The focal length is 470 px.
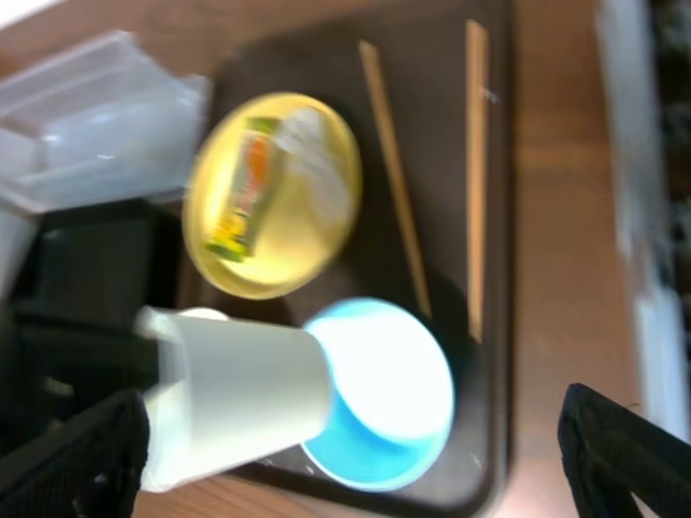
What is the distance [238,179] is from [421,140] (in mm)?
178

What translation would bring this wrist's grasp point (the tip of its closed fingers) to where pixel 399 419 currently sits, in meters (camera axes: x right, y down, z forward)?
(0.039, 0.080, 0.237)

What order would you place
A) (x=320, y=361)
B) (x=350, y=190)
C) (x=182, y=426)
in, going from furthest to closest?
(x=350, y=190) → (x=320, y=361) → (x=182, y=426)

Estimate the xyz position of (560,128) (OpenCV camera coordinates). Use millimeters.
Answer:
(146, -89, 316)

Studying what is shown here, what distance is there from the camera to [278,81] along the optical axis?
446 millimetres

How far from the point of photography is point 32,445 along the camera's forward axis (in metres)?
0.072

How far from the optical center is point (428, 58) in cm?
37.1

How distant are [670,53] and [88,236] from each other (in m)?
0.581

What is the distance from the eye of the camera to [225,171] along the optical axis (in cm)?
45.1

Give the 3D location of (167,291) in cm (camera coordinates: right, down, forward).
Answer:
(-17.4, 3.2, 45.7)

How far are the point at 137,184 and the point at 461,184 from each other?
32.2 cm

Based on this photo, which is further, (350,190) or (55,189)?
(55,189)

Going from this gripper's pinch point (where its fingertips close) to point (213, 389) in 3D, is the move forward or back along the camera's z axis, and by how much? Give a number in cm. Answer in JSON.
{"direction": "forward", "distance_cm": 11.0}

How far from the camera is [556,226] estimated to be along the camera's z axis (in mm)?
308

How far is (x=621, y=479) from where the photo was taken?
0.229 ft

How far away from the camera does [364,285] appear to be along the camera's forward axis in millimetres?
366

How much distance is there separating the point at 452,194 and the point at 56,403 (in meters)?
0.271

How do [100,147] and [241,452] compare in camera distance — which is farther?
[100,147]

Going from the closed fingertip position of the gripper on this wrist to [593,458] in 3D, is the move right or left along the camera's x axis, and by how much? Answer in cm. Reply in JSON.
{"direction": "right", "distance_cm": 4.2}

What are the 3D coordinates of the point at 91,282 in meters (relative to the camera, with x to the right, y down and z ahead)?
(-0.292, 0.027, 0.534)

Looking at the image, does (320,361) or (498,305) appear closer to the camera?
(320,361)

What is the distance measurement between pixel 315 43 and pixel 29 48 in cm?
56.6

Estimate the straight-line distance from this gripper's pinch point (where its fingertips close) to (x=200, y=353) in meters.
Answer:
0.132

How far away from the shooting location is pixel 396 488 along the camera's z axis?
328 millimetres

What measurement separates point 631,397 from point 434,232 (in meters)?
0.161

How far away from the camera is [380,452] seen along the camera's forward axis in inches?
12.86

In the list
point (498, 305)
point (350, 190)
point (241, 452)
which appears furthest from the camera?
point (350, 190)
